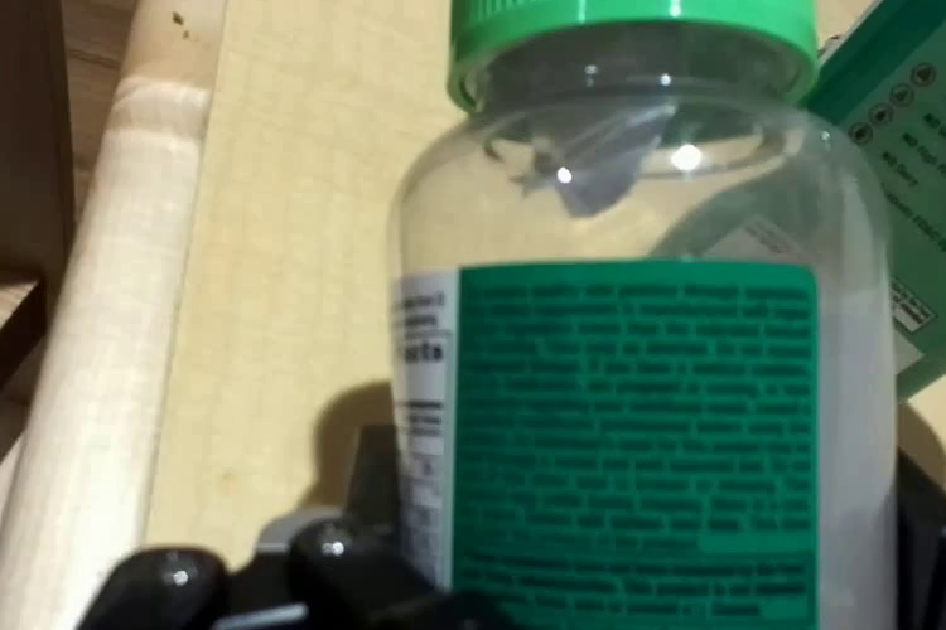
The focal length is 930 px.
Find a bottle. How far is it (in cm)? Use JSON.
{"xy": [643, 353], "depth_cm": 11.0}
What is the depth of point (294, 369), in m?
0.238
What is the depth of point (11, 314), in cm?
47.8
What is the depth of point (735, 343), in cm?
11.0
